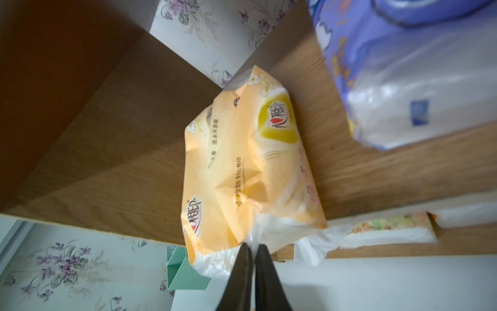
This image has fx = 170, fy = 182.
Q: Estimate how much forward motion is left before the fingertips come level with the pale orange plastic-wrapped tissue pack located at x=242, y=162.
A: The fingertips would draw level with the pale orange plastic-wrapped tissue pack located at x=242, y=162 after a forward move of 2.9 centimetres.
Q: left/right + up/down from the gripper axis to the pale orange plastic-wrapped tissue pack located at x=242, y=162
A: The alignment correction needed for the pale orange plastic-wrapped tissue pack located at x=242, y=162 in the tool frame is 0.5 centimetres left and 3.8 centimetres up.
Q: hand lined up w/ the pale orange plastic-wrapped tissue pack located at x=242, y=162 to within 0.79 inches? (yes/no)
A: no
